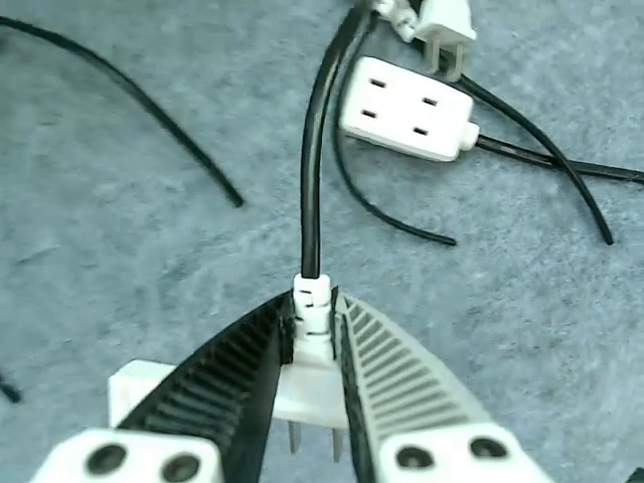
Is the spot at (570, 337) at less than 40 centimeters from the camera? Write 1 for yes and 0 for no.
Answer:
1
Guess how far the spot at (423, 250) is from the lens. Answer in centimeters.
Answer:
Roughly 21.3 centimeters.
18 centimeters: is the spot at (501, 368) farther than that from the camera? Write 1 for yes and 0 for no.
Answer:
1
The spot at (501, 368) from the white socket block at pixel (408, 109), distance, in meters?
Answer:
Roughly 0.135 meters.
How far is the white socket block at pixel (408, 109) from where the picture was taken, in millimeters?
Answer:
Roughly 182 millimeters.
